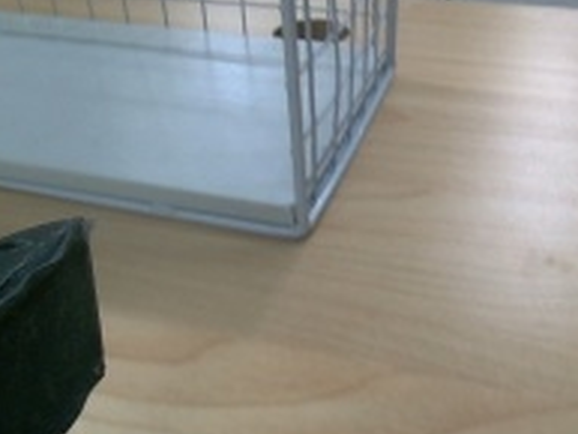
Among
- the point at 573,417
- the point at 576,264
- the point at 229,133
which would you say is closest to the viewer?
the point at 573,417

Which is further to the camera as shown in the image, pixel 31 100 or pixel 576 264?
pixel 31 100

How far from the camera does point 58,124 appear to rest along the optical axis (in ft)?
0.990

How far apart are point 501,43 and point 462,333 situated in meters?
0.244

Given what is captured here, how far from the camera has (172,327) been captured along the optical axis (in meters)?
0.219

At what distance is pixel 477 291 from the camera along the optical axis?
8.67 inches

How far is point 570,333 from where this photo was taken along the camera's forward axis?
201 millimetres

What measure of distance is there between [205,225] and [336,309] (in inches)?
2.76

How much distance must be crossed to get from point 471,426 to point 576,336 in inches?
1.98

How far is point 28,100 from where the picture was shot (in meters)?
0.324

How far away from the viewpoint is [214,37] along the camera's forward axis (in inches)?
14.79

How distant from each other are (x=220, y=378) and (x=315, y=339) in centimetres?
3.2

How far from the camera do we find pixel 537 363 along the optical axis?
193 millimetres

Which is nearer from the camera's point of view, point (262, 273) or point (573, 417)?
point (573, 417)

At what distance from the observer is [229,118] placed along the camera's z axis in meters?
0.297

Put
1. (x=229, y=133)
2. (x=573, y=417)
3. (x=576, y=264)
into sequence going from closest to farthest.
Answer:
(x=573, y=417), (x=576, y=264), (x=229, y=133)

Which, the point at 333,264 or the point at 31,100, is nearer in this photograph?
the point at 333,264

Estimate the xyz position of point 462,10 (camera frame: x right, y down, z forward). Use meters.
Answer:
(0.120, -0.142, 0.433)

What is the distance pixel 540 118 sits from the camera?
0.311 metres

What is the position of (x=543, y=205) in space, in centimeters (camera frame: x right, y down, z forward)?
(10.4, -0.5, 25.6)

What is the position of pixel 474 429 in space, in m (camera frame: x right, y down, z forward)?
(0.052, 0.059, 0.178)

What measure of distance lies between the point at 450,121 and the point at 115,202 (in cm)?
16.1

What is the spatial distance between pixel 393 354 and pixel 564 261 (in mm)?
77
